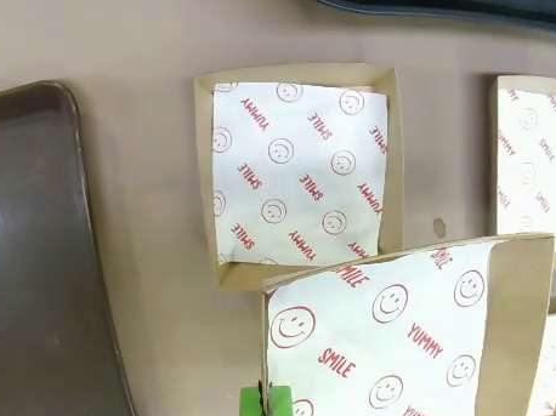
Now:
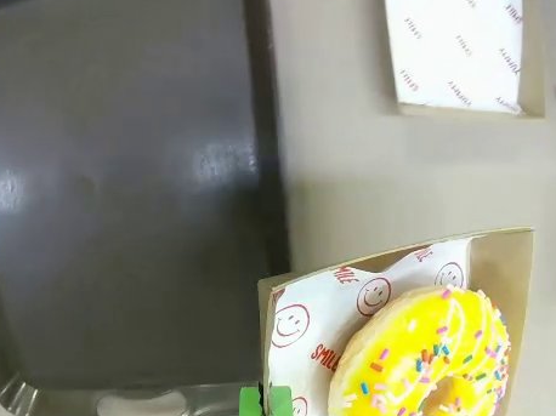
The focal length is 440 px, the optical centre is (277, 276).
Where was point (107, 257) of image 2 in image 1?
[3, 383]
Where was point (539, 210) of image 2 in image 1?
hidden
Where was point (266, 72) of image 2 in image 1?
[99, 239]
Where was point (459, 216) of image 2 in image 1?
hidden
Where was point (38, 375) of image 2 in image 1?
out of view
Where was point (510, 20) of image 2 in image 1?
[375, 147]
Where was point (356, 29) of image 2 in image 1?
[185, 186]
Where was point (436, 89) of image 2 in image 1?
[275, 242]
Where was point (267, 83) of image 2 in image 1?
[101, 250]
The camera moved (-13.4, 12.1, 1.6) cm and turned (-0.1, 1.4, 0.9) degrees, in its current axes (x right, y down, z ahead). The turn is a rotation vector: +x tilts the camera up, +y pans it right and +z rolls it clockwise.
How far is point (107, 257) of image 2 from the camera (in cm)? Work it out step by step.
Same point in image 1: (3, 383)
Lens distortion: too large to triangulate
Estimated depth ~ 33.3 cm
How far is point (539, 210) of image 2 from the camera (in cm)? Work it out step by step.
Same point in image 1: hidden, so can't triangulate
Estimated depth ~ 34.1 cm
